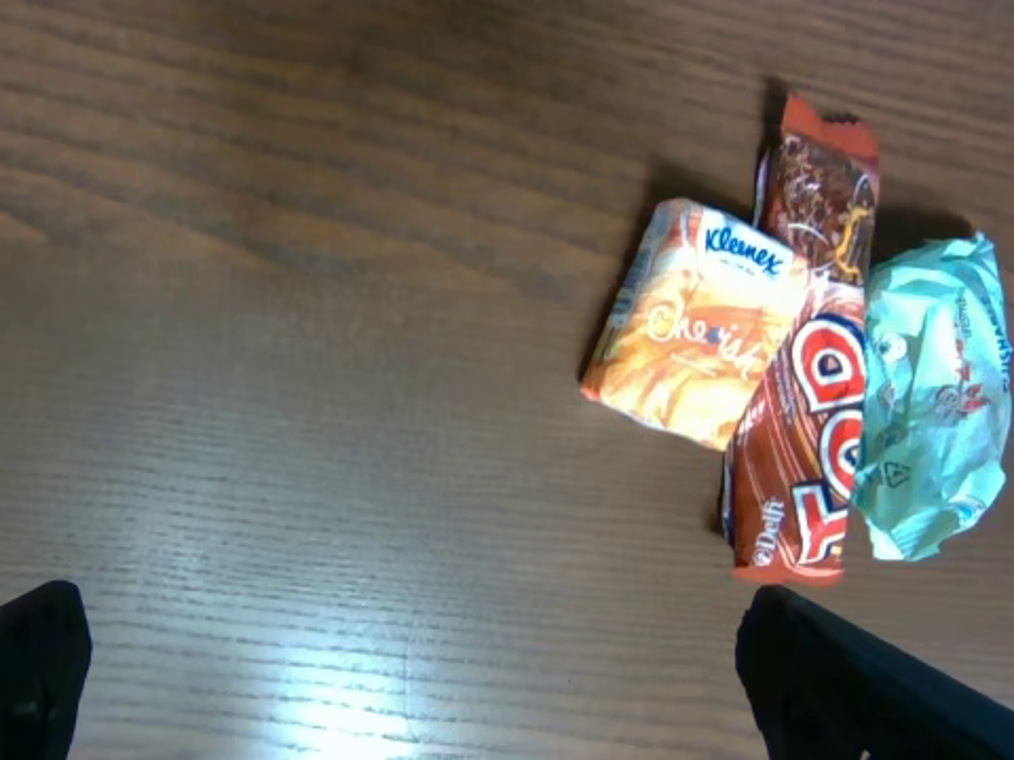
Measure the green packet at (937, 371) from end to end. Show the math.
Physical size ~ 11.3 cm
Opposite edges: (926, 557), (945, 241)
Size in pixels = sqrt((945 - 926)**2 + (557 - 241)**2) = 317 px
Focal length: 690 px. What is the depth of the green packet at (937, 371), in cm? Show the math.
Distance = focal length * physical size / size in pixels = 690 * 11.3 / 317 = 24.6 cm
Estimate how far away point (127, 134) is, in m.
0.224
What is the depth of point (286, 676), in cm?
25.6
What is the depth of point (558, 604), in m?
0.267
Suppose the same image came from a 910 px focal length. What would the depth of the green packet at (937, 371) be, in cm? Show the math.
Distance = focal length * physical size / size in pixels = 910 * 11.3 / 317 = 32.4 cm
